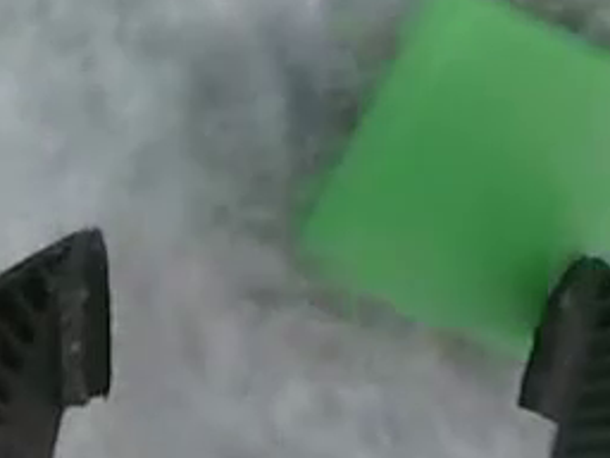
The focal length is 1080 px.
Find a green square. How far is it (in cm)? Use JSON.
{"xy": [513, 151], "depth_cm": 12.3}
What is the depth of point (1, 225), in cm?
13.2
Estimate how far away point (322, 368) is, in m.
0.141
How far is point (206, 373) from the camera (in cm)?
14.1
